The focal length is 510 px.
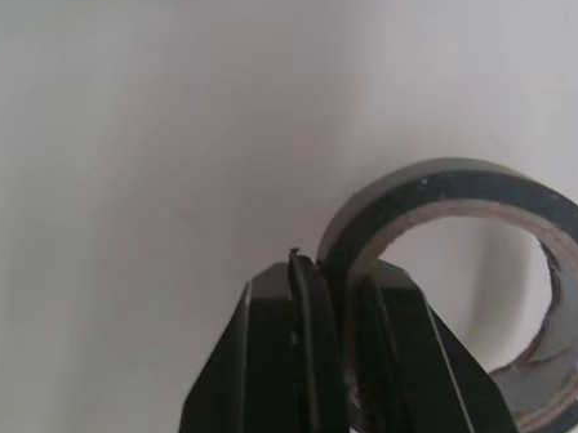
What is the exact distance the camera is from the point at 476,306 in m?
0.110

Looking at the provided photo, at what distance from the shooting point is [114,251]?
11.6cm

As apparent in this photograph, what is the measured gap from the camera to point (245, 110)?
0.377 feet

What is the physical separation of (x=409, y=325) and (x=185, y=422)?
0.107ft

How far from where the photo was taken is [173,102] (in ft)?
0.383

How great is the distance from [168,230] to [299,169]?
0.108 ft

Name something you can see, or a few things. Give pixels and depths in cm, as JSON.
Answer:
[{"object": "tape roll", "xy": [461, 179], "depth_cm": 8.2}]

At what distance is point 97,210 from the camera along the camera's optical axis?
0.118 m

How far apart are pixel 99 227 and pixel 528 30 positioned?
0.106 metres

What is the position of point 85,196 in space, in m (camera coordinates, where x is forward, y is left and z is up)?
(0.119, 0.048, 0.005)

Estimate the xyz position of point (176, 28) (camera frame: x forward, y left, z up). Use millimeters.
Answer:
(117, 26, 44)

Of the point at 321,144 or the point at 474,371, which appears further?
the point at 321,144

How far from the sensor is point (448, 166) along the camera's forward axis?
8.6cm

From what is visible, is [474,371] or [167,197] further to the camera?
[167,197]

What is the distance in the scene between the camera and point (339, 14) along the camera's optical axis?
11.3 cm

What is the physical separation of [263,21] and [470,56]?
0.047 meters

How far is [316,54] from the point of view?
11.3 centimetres
